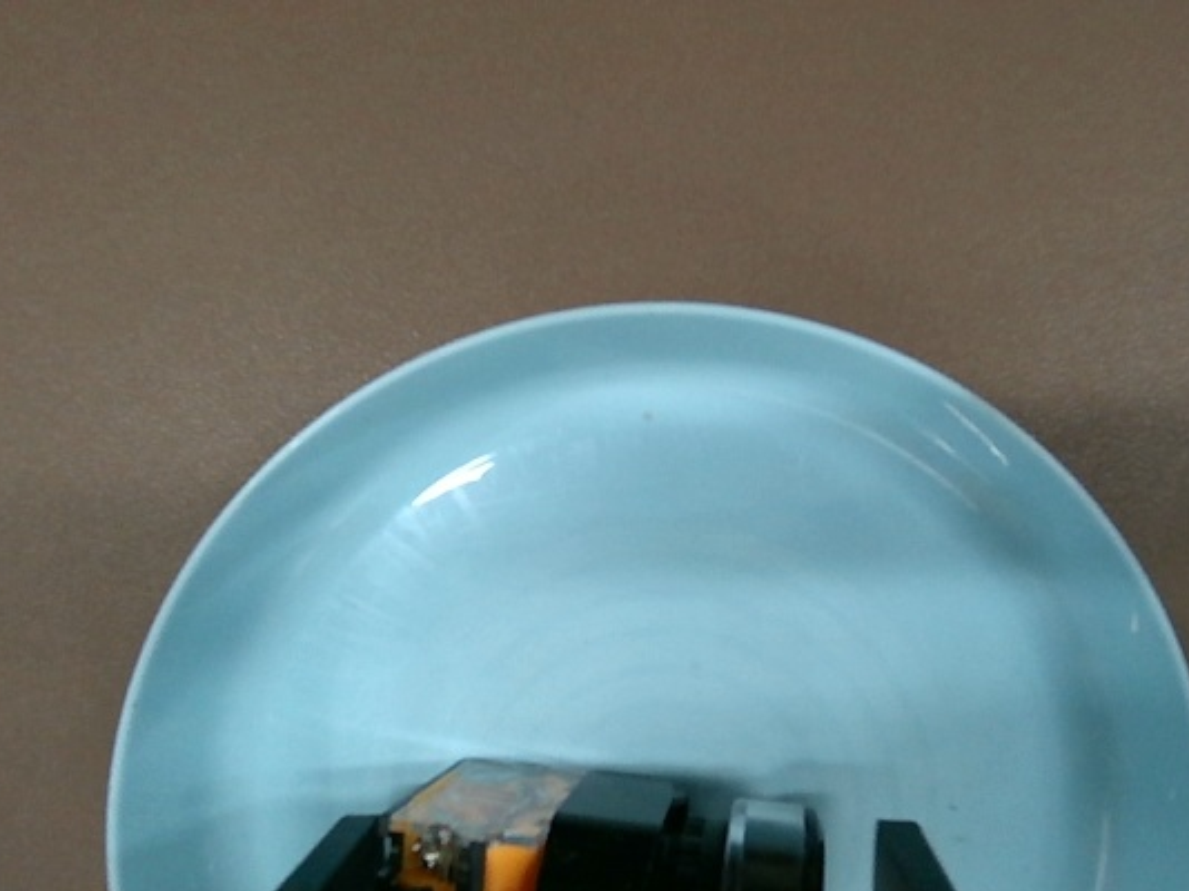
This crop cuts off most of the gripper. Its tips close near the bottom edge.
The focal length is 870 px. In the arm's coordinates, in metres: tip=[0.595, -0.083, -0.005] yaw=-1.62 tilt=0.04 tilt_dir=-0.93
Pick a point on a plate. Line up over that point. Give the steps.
Plate: pixel (693, 540)
Where the gripper would land: (629, 870)
Error right in the image ≈ 0.013 m
Error up in the image ≈ 0.064 m
Image right, in the arm's axes = (cos(yaw), sin(yaw)) = (cos(-1.62), sin(-1.62)) = (-0.049, -0.999)
Image up, in the arm's axes = (-sin(yaw), cos(yaw)) = (0.999, -0.049)
Move = error right * image right + error up * image up = 0.013 * (-0.049, -0.999) + 0.064 * (0.999, -0.049) = (0.063, -0.016) m
Goal = tip + move = (0.595, -0.083) + (0.063, -0.016) = (0.658, -0.099) m
Length of the move = sqrt(0.063^2 + (-0.016)^2) = 0.065 m
Lined up before moving (within 0.02 m)? 0.065 >= 0.02, so no
